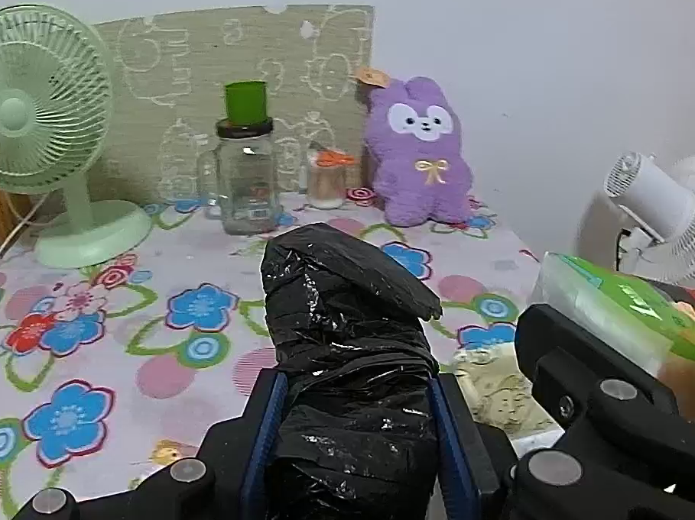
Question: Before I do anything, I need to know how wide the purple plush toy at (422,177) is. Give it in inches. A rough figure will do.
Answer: 5

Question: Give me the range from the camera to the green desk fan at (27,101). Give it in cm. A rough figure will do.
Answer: 37

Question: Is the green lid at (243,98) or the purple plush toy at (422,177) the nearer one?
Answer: green lid

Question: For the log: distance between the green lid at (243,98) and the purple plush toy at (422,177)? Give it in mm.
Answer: 245

